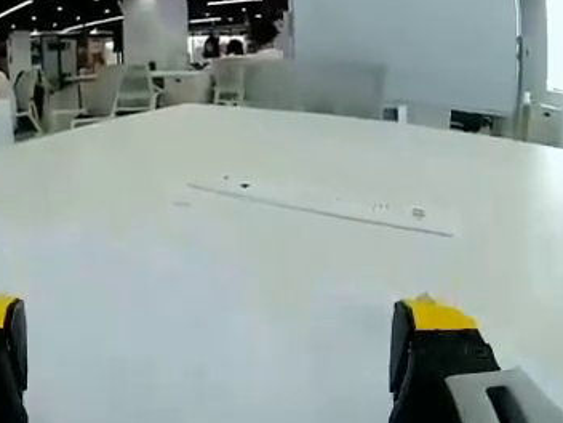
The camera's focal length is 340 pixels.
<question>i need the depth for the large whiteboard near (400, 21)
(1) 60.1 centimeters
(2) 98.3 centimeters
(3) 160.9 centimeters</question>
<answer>2</answer>
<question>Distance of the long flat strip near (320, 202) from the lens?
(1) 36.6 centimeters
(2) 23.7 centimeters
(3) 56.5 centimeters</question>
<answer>1</answer>
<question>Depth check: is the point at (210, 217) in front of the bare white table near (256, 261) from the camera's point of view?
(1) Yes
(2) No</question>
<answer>2</answer>
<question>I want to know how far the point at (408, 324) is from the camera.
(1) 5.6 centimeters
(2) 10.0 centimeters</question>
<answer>2</answer>
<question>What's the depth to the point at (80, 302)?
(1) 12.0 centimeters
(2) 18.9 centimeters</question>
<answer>2</answer>
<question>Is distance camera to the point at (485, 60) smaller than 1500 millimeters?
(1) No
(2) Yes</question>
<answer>2</answer>
